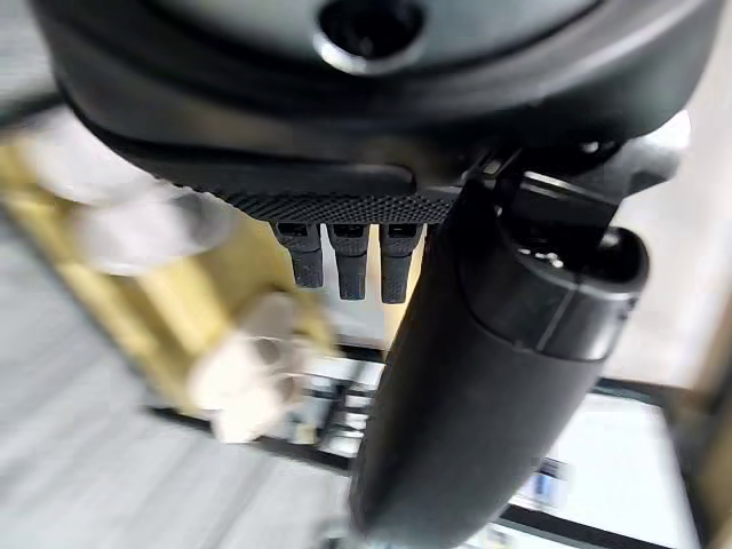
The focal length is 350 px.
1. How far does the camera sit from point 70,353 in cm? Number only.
58.9
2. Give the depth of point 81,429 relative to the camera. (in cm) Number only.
61.0
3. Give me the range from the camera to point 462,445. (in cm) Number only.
6.9
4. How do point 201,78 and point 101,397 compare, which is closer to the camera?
point 201,78
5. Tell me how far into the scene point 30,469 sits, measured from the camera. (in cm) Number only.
53.9
